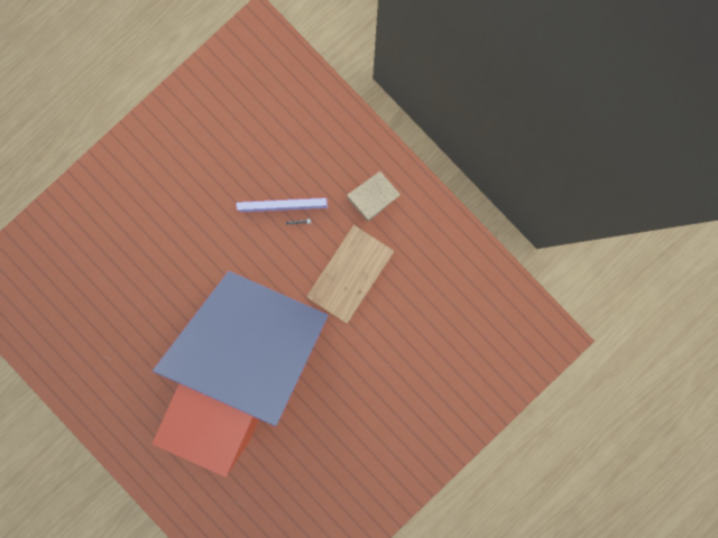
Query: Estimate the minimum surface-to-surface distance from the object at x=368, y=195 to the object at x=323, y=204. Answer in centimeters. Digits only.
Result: 3.4
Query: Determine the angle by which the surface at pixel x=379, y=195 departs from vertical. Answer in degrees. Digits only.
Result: 68
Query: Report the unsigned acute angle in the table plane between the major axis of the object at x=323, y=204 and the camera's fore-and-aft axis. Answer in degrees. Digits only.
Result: 86
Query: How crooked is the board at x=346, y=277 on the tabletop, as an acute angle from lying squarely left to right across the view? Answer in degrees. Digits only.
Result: 57
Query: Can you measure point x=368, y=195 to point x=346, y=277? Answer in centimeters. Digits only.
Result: 13.4
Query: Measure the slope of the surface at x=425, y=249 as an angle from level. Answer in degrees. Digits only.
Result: 0
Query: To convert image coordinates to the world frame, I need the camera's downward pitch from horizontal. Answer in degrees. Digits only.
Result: 89
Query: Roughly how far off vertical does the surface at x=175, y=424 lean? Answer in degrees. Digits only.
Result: 90
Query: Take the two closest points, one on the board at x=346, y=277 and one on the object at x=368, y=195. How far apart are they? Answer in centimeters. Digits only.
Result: 1.7
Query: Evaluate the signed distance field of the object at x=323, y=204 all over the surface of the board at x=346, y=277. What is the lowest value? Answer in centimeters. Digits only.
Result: 5.2
